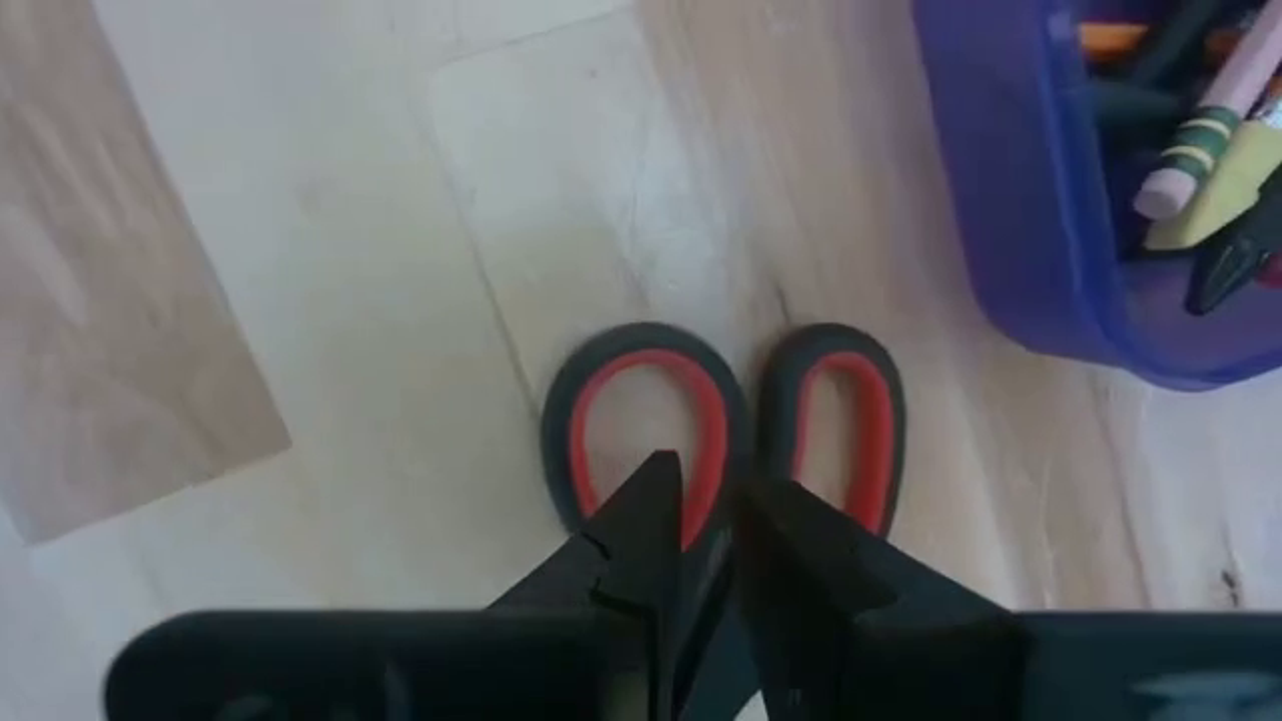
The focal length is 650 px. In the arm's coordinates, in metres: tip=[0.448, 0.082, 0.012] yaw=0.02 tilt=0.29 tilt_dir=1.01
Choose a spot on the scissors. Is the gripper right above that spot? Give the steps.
Scissors: at (722, 431)
Where the gripper would land: (684, 448)
Gap right in the picture ≈ 0.006 m
Gap up in the picture ≈ 0.004 m
Picture right, in the arm's axes = (cos(yaw), sin(yaw)) = (cos(0.02), sin(0.02)) = (1.000, 0.020)
Picture up, in the arm's axes = (-sin(yaw), cos(yaw)) = (-0.020, 1.000)
Move = gap right × picture right + gap up × picture up = 0.006 × (1.000, 0.020) + 0.004 × (-0.020, 1.000) = (0.006, 0.004) m
New position = tip + move = (0.448, 0.082) + (0.006, 0.004) = (0.454, 0.086) m
Distance to move = √(0.006² + 0.004²) = 0.007 m
Lined up (within 0.02 m)? 0.007 < 0.02, so yes
